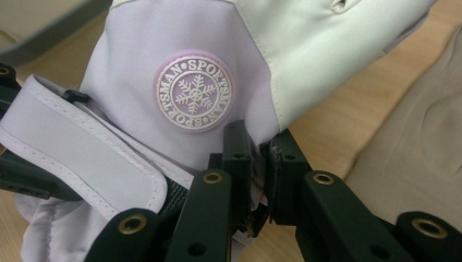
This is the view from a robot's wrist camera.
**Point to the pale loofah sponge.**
Can't see any pale loofah sponge

